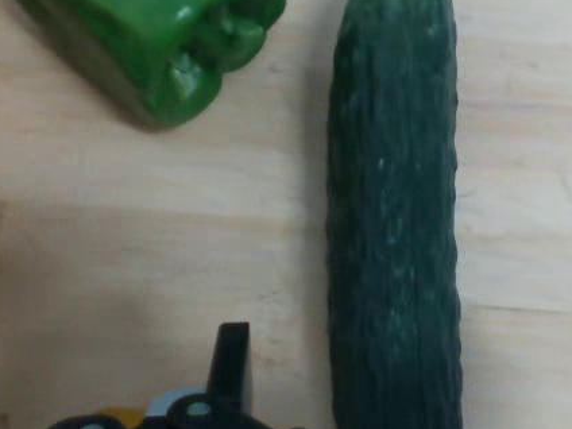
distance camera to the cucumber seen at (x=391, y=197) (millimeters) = 236
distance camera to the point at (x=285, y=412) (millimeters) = 256
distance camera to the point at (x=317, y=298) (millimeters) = 267
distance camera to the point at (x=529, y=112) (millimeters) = 288
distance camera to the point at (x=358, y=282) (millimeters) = 235
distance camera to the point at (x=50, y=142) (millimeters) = 279
